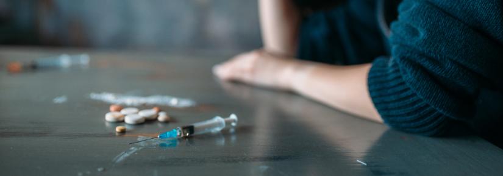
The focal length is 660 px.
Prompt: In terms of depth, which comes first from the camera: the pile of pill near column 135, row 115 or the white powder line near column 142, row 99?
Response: pile of pill

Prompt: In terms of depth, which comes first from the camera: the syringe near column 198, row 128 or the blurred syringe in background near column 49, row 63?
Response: syringe

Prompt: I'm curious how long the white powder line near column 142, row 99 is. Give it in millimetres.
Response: 109

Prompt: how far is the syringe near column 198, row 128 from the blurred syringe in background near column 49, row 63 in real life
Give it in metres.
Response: 0.396

